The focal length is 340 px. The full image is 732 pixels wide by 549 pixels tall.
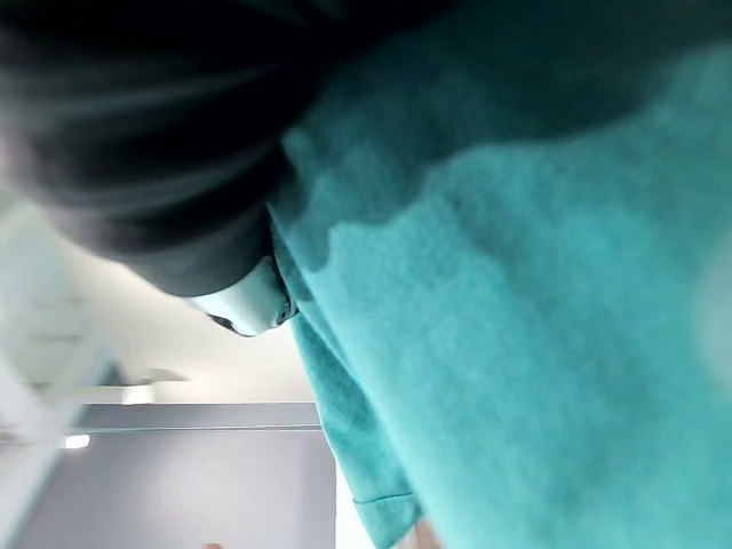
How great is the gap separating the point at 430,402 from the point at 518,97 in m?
0.080

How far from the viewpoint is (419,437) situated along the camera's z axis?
0.271 ft

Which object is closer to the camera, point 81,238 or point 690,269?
point 690,269

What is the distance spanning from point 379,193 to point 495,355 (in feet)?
0.137

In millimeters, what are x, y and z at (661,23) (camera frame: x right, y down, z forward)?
(58, -50, 64)

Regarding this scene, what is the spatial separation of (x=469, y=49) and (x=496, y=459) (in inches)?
4.12

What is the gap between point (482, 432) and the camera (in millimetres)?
74

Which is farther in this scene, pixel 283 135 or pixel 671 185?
pixel 283 135

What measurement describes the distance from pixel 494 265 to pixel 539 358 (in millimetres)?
20

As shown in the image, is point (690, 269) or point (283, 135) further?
point (283, 135)

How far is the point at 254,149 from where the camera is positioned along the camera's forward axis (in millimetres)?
77

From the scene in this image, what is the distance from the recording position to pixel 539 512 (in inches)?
2.80

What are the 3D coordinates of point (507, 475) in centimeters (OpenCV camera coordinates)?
(3.2, 3.9, 7.3)

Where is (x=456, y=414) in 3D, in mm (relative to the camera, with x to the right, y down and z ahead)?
(22, 28, 76)

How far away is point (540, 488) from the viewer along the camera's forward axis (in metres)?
0.070

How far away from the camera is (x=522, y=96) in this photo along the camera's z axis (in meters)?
0.089

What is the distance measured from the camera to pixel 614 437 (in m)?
0.065

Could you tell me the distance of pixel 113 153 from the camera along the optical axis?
0.214 ft

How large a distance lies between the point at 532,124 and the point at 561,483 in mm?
75

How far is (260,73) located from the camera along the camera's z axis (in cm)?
6.6

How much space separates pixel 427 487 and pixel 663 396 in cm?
5.4
